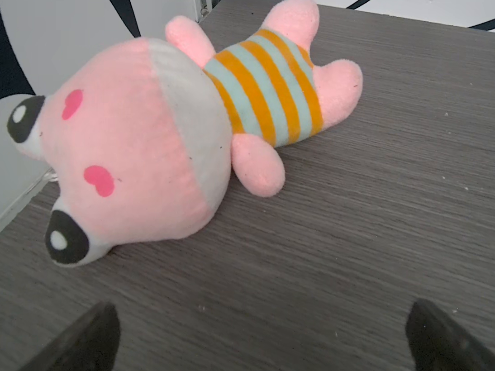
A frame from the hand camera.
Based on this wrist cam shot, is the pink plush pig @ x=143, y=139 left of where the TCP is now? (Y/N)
Y

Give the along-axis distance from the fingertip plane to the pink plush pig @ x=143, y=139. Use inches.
2.5 inches

